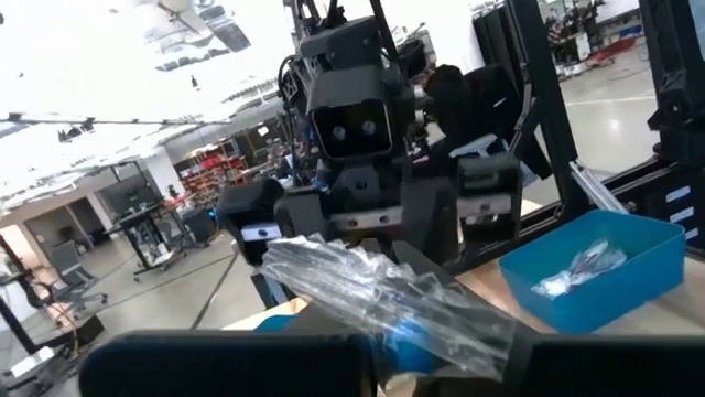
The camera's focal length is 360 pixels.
Looking through the camera, the spot at (187, 250) is about 5.69 m away.
Given the spot at (79, 192) and the spot at (44, 361), the farther one from the lens is the spot at (79, 192).
The spot at (639, 120) lies at roughly 3.22 m from the camera.
Measured in 3D, the distance from the spot at (436, 212) to the spot at (285, 233) is 0.09 m.
Seen from the camera, the spot at (436, 212) lies at a depth of 0.20 m.
The distance from the camera to the spot at (44, 58) is 3.45 m.
The spot at (285, 233) appears at a camera distance of 0.22 m.
